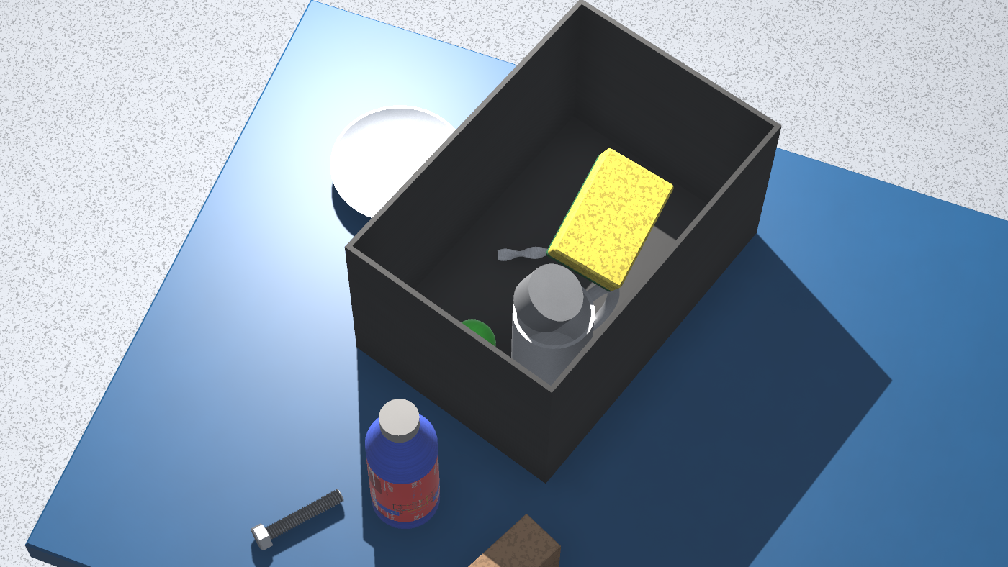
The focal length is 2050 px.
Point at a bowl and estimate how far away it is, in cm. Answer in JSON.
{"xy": [384, 153], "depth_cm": 180.8}
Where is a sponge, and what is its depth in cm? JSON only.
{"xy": [610, 220], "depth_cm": 162.8}
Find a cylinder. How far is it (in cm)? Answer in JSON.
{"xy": [548, 298], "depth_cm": 160.2}
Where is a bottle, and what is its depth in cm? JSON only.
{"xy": [402, 465], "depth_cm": 154.4}
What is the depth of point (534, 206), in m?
1.784
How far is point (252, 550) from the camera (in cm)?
163.2
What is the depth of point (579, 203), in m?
1.625
